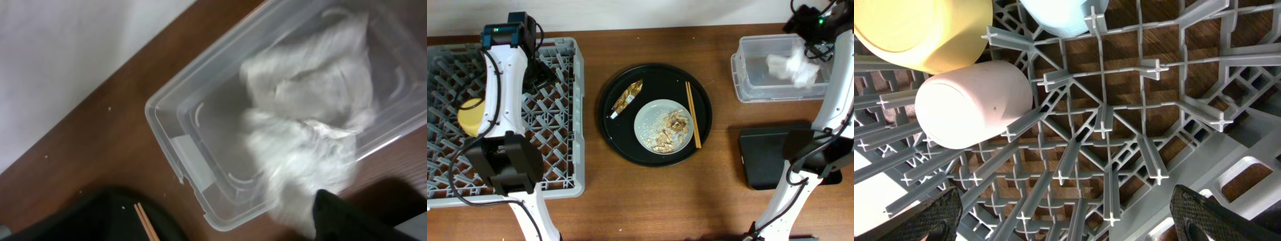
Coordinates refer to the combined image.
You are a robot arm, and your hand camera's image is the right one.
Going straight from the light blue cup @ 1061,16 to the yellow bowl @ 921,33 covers 4.2 inches.
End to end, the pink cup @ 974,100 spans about 4.0 inches.
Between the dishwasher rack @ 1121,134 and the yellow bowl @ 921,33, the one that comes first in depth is the yellow bowl.
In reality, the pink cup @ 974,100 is 2.3 inches wide.
